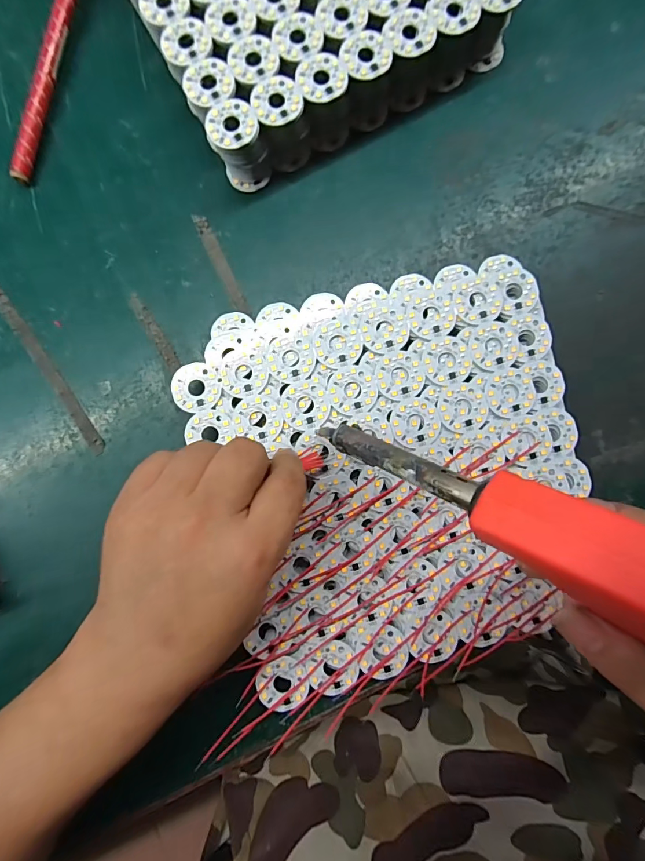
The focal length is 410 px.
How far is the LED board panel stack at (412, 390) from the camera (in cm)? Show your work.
Opposite edges: (323, 294), (432, 665)
Actual size ≈ 24.3 cm
Apparent size = √((432 − 323)² + (665 − 294)²) = 387 px
Distance = focal length × actual size ÷ apparent size = 410 × 24.3 ÷ 387 = 25.7 cm
